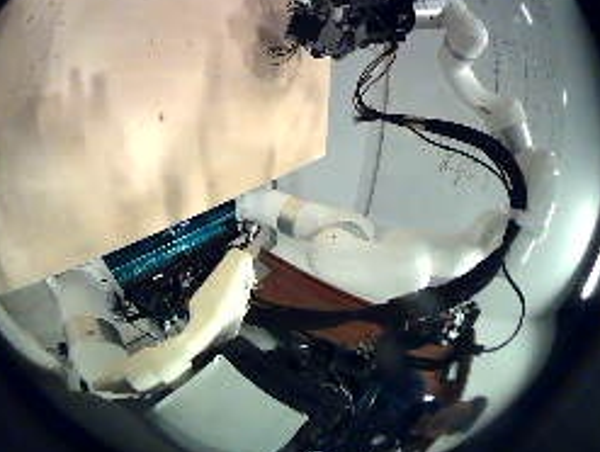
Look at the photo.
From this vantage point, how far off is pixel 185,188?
around 27.7 cm
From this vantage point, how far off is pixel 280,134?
around 43.1 cm
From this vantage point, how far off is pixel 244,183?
around 39.5 cm
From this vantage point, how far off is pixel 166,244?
around 34.3 cm
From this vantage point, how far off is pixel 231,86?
around 24.9 cm
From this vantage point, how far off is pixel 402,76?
around 69.5 cm
